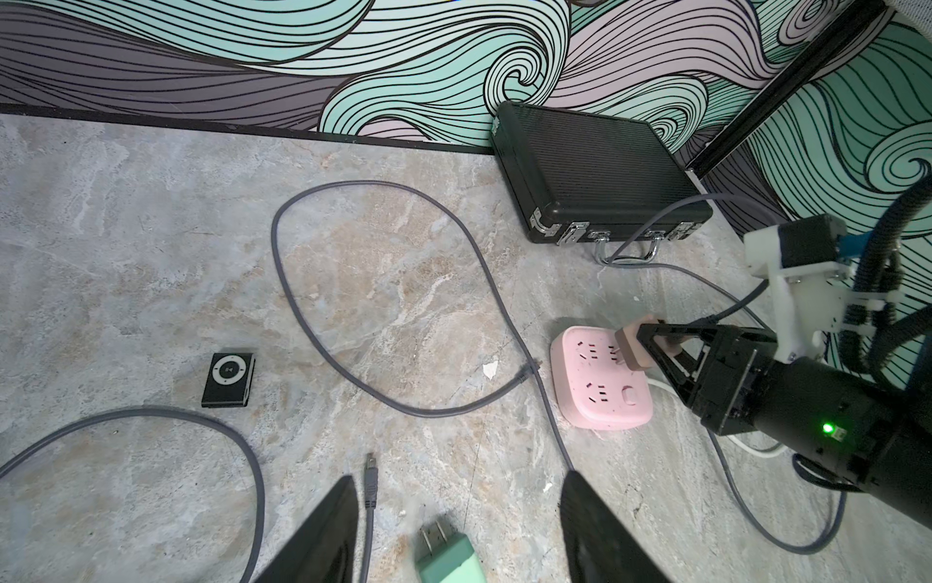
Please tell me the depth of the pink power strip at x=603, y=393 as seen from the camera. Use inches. ~12.9 inches
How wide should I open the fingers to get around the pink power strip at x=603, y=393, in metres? ~0.094 metres
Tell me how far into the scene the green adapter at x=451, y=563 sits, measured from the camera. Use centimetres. ~23.2 centimetres
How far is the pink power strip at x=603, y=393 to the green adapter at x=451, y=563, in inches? ~7.8 inches
